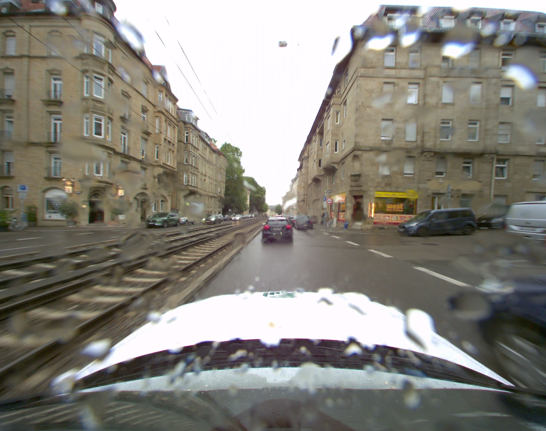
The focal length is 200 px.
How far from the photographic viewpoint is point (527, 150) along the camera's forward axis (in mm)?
18100

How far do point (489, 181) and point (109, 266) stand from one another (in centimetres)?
2699

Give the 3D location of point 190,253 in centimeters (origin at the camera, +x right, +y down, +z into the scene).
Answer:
(-344, 156, 818)

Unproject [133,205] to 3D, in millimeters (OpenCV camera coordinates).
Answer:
(-16684, -1064, 23777)

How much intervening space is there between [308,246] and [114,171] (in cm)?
2117

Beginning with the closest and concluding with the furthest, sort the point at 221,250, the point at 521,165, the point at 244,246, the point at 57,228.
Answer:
the point at 221,250 < the point at 244,246 < the point at 57,228 < the point at 521,165

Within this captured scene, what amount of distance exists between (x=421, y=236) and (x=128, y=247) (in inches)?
653

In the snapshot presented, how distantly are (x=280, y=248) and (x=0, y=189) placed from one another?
1063 inches

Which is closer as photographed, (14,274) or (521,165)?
(14,274)

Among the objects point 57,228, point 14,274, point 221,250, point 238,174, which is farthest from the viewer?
point 238,174

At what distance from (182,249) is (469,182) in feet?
77.7

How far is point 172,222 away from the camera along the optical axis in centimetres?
2258

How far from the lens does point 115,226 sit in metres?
19.6

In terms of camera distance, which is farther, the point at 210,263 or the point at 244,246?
the point at 244,246

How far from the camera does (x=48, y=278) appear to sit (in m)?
4.42

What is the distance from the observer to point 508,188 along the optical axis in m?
18.2

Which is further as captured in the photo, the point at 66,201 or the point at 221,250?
the point at 66,201

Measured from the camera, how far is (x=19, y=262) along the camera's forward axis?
5480 millimetres

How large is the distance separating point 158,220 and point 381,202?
23.9 metres

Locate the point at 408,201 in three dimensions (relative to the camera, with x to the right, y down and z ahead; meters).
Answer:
(14.91, -1.38, 23.13)

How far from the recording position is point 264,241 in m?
11.3

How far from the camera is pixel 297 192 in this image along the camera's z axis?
7335 centimetres

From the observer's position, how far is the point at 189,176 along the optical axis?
34817 millimetres
